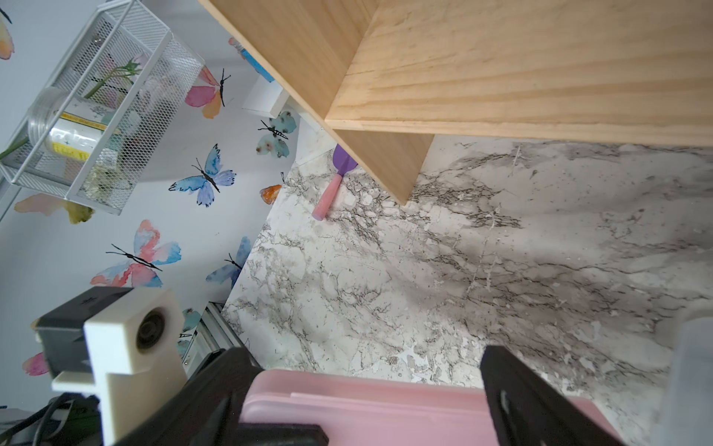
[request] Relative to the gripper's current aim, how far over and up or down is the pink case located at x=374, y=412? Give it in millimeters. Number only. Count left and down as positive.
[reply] [-7, 45]
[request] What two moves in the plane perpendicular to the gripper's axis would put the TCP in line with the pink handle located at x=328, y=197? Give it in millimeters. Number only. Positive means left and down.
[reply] [66, 100]
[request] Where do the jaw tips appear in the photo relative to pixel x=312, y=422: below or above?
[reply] above
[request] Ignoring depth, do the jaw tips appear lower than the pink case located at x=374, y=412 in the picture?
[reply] no
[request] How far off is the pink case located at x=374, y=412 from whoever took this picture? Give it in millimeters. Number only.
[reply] 122
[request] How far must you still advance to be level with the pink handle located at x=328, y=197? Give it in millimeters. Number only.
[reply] 417
